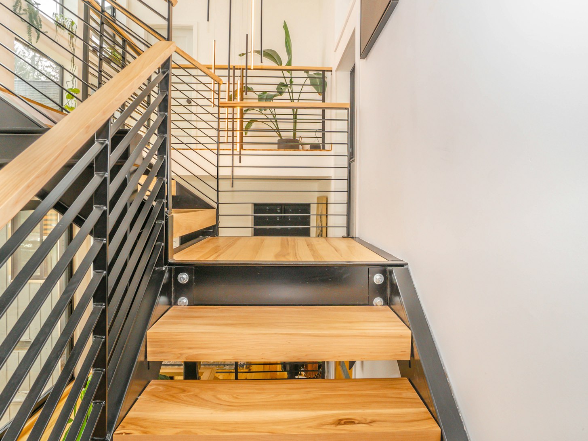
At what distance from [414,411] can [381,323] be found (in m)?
0.31

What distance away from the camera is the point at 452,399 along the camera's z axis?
113 centimetres

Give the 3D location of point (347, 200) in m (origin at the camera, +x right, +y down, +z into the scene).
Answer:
(0.48, -0.18, 3.53)

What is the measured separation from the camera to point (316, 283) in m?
1.56

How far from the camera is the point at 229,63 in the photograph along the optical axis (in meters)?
3.96

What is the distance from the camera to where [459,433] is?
106 cm

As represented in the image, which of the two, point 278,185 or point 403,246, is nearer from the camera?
point 403,246

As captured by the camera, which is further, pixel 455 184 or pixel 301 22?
pixel 301 22

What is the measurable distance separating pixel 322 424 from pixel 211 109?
5.85 meters

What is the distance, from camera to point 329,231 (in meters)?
5.41

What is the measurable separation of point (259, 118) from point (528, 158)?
5631 mm

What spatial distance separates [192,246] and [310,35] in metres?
5.43

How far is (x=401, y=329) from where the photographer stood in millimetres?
1312

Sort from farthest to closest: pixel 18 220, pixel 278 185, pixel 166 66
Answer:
pixel 278 185
pixel 18 220
pixel 166 66

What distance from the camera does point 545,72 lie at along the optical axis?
743 millimetres

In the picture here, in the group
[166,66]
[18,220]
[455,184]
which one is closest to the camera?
[455,184]

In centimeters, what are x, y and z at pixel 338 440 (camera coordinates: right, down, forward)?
(11, 57, 103)

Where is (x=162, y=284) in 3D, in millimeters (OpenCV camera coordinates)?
(-494, 239, 1499)

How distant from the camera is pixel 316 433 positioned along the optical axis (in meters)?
1.02

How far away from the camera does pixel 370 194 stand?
257cm

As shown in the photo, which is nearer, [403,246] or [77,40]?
[403,246]

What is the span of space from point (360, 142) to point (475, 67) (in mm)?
1882

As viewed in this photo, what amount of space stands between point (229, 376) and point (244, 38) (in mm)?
6015
